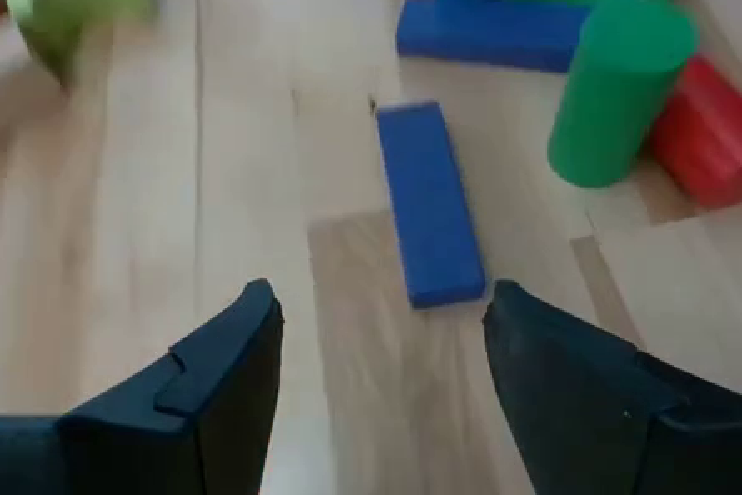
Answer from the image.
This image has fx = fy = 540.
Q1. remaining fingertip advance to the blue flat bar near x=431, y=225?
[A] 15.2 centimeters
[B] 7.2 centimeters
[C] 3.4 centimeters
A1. B

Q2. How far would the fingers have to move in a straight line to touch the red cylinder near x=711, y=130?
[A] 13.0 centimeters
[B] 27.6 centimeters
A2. A

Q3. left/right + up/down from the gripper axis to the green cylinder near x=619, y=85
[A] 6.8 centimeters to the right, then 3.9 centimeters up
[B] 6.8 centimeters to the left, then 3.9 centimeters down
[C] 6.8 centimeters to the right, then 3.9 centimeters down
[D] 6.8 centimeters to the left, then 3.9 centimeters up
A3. A

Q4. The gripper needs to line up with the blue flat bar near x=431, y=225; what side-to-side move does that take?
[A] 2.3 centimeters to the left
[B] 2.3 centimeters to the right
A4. B

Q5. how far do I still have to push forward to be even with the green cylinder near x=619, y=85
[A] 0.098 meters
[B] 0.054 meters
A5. B

